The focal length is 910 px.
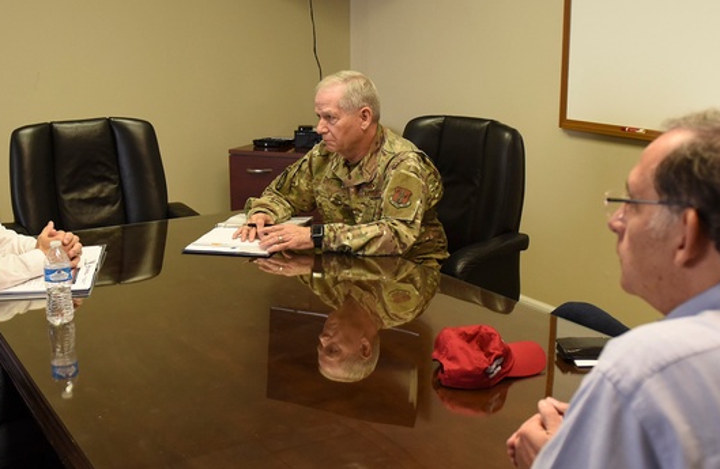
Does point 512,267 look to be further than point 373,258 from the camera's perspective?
Yes

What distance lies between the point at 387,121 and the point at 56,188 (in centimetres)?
211

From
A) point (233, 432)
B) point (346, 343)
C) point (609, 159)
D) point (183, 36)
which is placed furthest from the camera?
point (183, 36)

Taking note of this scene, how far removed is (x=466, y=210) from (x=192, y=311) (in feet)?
4.75

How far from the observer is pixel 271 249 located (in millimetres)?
2729

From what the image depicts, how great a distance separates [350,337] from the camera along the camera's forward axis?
2.00 meters

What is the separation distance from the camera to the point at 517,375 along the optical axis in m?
1.78

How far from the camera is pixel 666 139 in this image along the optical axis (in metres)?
1.18

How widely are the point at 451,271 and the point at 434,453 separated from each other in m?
1.42

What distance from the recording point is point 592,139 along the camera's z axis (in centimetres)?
388

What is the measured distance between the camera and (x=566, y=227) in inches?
162

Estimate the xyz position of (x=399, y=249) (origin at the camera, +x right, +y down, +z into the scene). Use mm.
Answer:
(116, 45, 2747)

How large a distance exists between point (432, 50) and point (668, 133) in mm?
3542

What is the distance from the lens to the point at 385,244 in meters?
2.73

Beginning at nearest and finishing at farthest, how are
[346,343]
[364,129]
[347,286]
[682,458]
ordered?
1. [682,458]
2. [346,343]
3. [347,286]
4. [364,129]

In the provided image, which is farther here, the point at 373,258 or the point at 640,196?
the point at 373,258

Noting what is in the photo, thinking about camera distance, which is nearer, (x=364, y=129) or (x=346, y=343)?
(x=346, y=343)

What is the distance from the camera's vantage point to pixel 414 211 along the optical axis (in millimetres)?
2800

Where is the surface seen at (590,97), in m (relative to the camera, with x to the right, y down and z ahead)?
(0.95, -0.57, 3.82)

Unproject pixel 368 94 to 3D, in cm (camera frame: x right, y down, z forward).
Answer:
(2, -44, 286)

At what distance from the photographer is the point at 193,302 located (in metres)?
2.27

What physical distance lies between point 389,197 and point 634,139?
1.32 m

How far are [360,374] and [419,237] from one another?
3.75 feet
